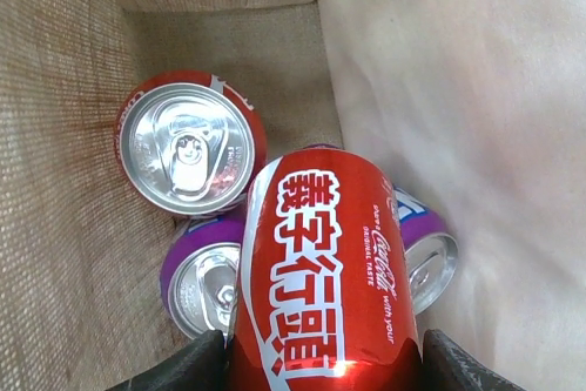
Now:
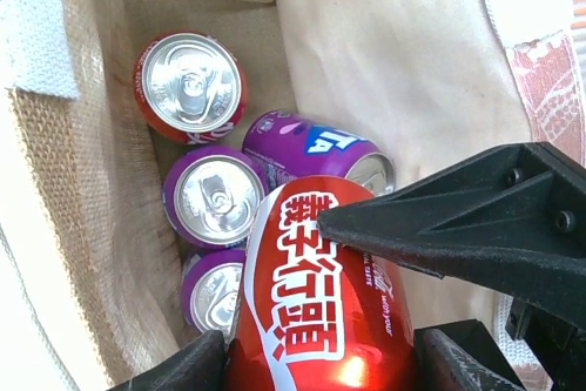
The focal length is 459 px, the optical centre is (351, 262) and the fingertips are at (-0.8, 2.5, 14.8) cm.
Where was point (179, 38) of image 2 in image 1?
[171, 88]
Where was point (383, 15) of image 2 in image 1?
[456, 53]
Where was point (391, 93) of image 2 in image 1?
[460, 152]
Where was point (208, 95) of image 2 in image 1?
[210, 164]
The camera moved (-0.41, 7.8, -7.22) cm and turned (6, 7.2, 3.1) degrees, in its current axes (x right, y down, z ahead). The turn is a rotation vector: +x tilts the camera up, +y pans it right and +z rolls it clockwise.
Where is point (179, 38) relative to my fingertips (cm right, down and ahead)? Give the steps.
Match in image 1: (171, 88)
Lens distortion: small
Corrected for the turn = (171, 88) rotated by (-6, -7.2, -3.1) degrees = (100, 144)
Shift in y = 144 - 38 = 106 px
Pixels from centre = 144 - 262 = -118 px
Depth = (focal length * move down - pixels from centre * move ahead) / shift = (459 * 7.8 - (-118) * (-7.22)) / 106 = (3580.2 - 851.96) / 106 = 2728.24 / 106 = 25.7 cm
Right of the camera ~ -9.8 cm
Down from the camera ~ -12.8 cm
Offset = (right, down, depth) - fingertips = (-9.8, -12.8, 25.7) - (-0.8, 2.5, 14.8) = (-9.0, -15.3, 10.9) cm
Between the fingers? no
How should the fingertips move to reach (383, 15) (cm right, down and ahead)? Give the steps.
Match in image 1: (456, 53)
Lens distortion: small
Corrected for the turn = (456, 53) rotated by (-6, -7.2, -3.1) degrees = (384, 108)
Shift in y = 108 - 15 = 93 px
Pixels from centre = 108 - 262 = -154 px
Depth = (focal length * move down - pixels from centre * move ahead) / shift = (459 * 7.8 - (-154) * (-7.22)) / 93 = (3580.2 - 1111.88) / 93 = 2468.32 / 93 = 26.5 cm
Right of the camera ~ 1.9 cm
Down from the camera ~ -14.4 cm
Offset = (right, down, depth) - fingertips = (1.9, -14.4, 26.5) - (-0.8, 2.5, 14.8) = (2.7, -16.9, 11.7) cm
Between the fingers? no
